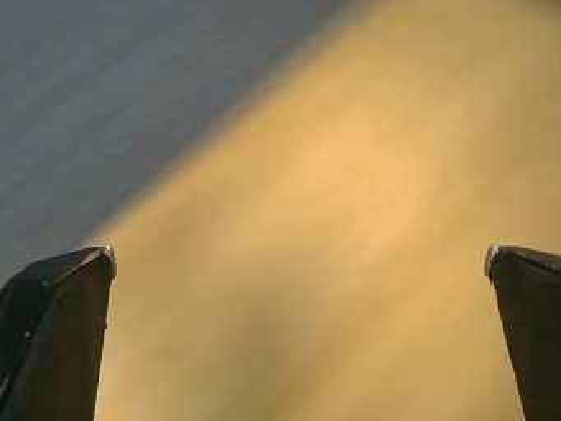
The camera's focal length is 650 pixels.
> From where the camera stands, is the spot at pixel (540,416) or the spot at pixel (273,387) closer?
Options: the spot at pixel (273,387) | the spot at pixel (540,416)
the spot at pixel (540,416)
> hey which is further back, the spot at pixel (190,58) or the spot at pixel (367,367)
Options: the spot at pixel (367,367) | the spot at pixel (190,58)
the spot at pixel (190,58)
> Depth order question: does the spot at pixel (525,306) come after the spot at pixel (137,206) going away from the camera?
Options: No | Yes
No
> distance camera the spot at pixel (519,367)
Options: 0.029 meters | 0.098 meters | 0.053 meters
0.098 meters
> Quick check: how far is the spot at pixel (519,367) from the spot at pixel (367,367)?
Options: 0.151 meters | 0.300 meters
0.151 meters
> For the log: distance between the spot at pixel (540,416) and the spot at pixel (190,58)?
Options: 0.031 meters | 0.060 meters | 0.117 meters | 0.229 meters
0.229 meters
